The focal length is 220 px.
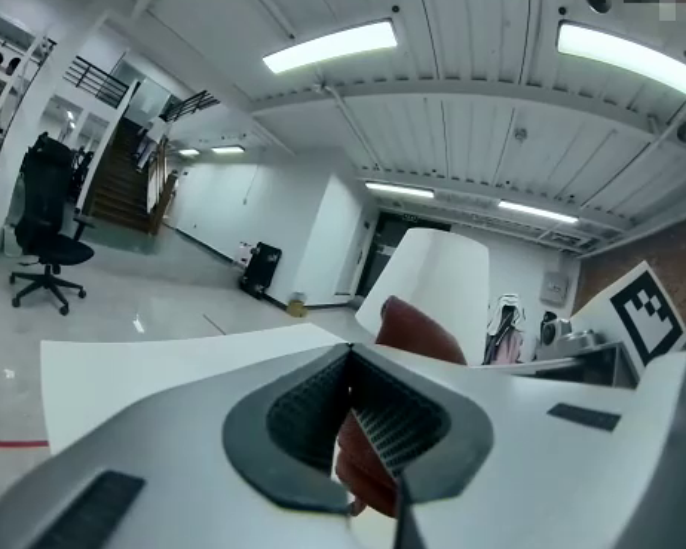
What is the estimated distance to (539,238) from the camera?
11.070 feet

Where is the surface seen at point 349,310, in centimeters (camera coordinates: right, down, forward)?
(14.5, 80.3, 493.5)

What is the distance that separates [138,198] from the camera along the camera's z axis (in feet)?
12.038

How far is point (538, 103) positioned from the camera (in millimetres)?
1098

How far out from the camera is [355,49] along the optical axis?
1.069 metres

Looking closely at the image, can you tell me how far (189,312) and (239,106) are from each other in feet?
9.158

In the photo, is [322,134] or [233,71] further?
[322,134]

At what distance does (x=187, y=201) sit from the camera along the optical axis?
490.3 cm

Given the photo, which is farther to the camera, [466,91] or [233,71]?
[233,71]

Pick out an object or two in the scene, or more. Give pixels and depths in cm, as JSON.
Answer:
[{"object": "shade", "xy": [441, 284], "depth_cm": 28.0}, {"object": "cloth", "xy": [422, 334], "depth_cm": 15.4}]

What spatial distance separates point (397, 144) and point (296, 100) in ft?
4.946

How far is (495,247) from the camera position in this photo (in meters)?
4.011

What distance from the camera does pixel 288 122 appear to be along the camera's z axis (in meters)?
2.870

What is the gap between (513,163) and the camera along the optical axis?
2186 millimetres

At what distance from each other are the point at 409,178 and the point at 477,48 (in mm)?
2459

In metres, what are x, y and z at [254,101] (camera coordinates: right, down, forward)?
(-1.314, -2.464, 2.528)

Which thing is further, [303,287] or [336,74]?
[303,287]

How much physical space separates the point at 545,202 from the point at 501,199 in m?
0.719
